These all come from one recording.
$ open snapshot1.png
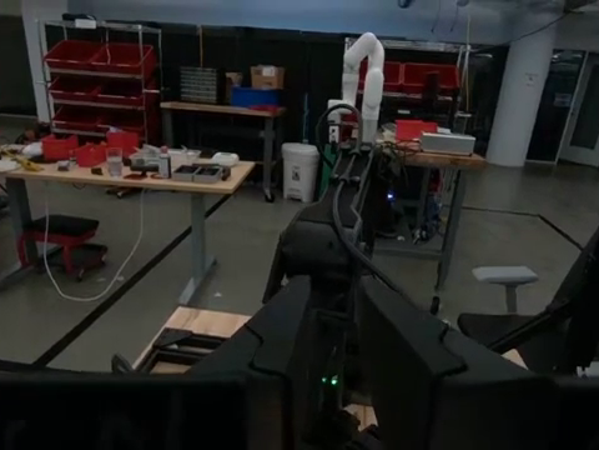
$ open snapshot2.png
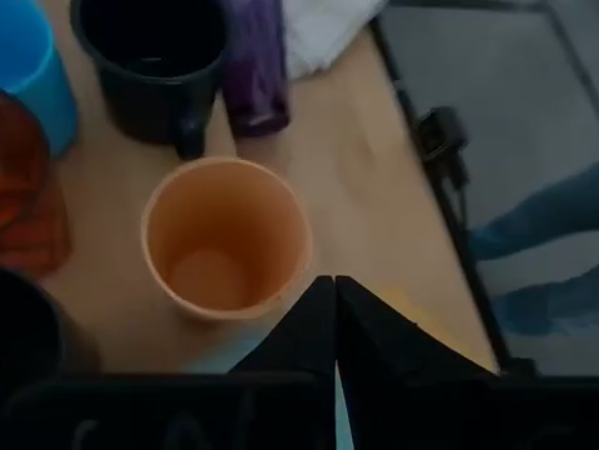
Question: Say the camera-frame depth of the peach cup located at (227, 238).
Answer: 1.0 feet.

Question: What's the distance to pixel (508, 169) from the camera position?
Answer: 5.5 feet.

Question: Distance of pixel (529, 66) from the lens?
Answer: 6.4 feet.

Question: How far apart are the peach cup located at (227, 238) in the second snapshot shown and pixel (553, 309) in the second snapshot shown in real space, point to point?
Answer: 3.7 feet.

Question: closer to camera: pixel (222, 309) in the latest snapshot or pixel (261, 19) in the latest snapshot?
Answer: Pixel (222, 309) in the latest snapshot.

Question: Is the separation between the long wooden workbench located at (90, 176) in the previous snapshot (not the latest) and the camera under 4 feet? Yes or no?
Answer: No.

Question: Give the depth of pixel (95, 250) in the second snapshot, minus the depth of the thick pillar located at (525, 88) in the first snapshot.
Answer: -17.1 feet.

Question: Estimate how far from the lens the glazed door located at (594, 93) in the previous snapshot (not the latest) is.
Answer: 18.5 feet.

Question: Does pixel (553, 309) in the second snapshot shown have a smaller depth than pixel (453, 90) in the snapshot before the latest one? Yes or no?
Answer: Yes.

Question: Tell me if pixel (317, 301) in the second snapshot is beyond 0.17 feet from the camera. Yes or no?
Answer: Yes.

